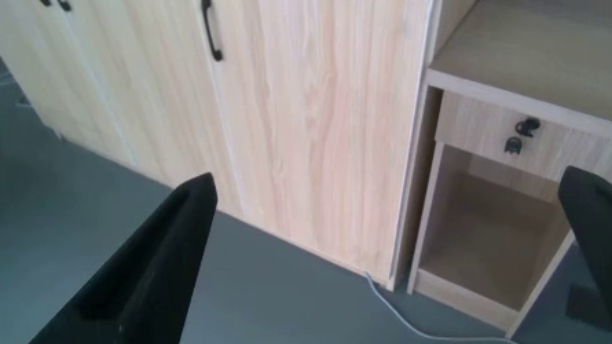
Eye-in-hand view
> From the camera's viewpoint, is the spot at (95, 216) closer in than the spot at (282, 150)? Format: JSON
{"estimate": false}
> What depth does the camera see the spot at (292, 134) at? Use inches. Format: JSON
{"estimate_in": 37.3}
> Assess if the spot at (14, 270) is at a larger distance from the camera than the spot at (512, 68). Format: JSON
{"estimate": true}
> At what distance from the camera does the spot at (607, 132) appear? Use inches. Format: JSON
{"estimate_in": 24.1}
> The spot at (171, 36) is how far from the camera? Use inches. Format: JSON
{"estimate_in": 37.4}
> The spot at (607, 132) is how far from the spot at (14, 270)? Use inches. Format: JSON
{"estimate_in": 55.5}
